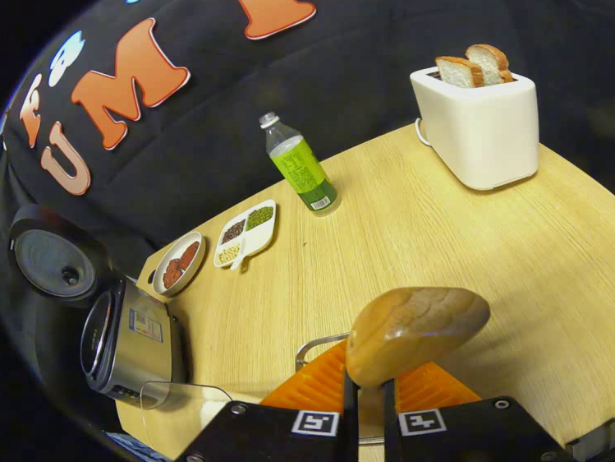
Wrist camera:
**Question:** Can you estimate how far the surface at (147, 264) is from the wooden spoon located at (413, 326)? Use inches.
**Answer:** 38.7 inches

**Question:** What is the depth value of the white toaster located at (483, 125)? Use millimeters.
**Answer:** 212 millimeters

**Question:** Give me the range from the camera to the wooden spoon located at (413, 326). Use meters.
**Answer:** 0.070 meters

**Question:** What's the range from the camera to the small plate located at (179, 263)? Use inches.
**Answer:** 24.0 inches

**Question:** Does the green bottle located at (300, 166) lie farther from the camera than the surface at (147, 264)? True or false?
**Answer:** False

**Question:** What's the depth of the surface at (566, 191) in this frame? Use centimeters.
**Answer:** 20.7 centimeters

